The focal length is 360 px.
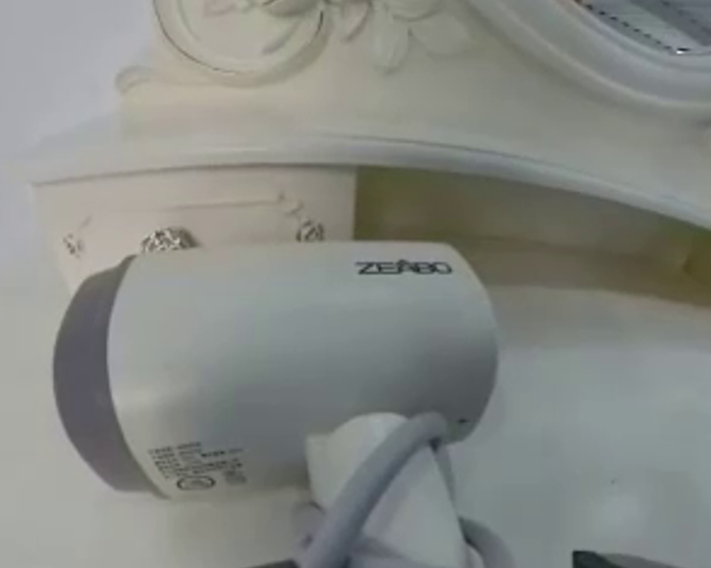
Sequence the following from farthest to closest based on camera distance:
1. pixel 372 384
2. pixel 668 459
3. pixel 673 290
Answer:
pixel 673 290
pixel 668 459
pixel 372 384

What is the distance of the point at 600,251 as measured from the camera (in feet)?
1.045

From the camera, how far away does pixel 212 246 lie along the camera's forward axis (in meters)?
0.184

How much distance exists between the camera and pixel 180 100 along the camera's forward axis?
253mm

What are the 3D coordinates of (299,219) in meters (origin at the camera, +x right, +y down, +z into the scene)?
(-0.027, -0.032, 0.189)

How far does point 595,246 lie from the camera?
319 mm

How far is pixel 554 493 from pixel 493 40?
0.944 ft

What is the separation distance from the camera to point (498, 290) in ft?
0.794

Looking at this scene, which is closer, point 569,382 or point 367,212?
point 569,382

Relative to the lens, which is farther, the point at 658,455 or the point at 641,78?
the point at 641,78

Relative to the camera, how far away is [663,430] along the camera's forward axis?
0.458 feet

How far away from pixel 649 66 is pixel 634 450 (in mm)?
290

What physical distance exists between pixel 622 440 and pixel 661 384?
0.068 metres

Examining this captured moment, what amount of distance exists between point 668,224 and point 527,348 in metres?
0.271

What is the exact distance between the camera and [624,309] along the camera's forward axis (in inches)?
9.28

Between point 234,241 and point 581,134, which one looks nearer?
point 234,241

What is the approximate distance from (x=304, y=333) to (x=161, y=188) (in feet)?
0.423

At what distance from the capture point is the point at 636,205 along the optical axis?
18.0 centimetres

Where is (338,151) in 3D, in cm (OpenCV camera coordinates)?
(-0.8, -5.7, 16.3)

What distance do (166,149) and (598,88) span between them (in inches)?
11.24

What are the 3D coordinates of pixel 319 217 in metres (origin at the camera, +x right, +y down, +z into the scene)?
(-0.018, -0.033, 0.191)

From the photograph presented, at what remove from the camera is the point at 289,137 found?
0.163 metres

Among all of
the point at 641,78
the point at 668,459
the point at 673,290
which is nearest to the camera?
the point at 668,459
